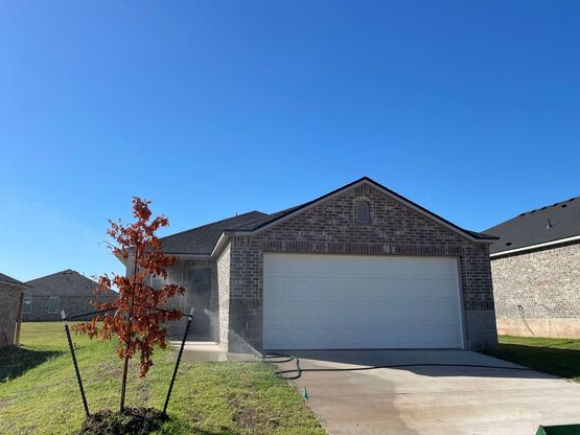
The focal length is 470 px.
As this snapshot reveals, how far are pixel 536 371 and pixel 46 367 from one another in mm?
13110

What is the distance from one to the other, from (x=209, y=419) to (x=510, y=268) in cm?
2004

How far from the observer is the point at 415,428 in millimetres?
6640

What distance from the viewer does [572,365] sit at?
37.3 ft

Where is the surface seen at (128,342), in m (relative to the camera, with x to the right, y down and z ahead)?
(-2.28, 1.76, 6.62)

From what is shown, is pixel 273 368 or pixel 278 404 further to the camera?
pixel 273 368

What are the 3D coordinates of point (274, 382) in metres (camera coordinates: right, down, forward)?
(-0.30, 3.11, 8.93)

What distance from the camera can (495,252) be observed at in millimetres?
23896

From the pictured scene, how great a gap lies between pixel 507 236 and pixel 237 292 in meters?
17.8

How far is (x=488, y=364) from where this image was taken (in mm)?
11634

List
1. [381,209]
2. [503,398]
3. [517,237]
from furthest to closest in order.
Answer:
1. [517,237]
2. [381,209]
3. [503,398]

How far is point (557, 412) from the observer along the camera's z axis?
7.44 meters

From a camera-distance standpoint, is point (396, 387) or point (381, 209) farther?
point (381, 209)

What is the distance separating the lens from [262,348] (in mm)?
12781

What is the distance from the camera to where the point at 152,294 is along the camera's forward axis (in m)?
6.87

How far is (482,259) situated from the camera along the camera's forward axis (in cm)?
1444

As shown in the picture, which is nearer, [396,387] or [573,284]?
[396,387]

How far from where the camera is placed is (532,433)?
21.1 feet

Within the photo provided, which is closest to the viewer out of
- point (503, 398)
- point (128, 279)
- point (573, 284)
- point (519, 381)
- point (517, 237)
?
point (128, 279)

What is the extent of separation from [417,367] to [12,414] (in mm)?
8326

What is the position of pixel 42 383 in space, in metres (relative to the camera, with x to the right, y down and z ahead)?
(-5.88, 3.94, 11.11)

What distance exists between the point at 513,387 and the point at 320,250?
605 centimetres

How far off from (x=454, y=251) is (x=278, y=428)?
9440 mm
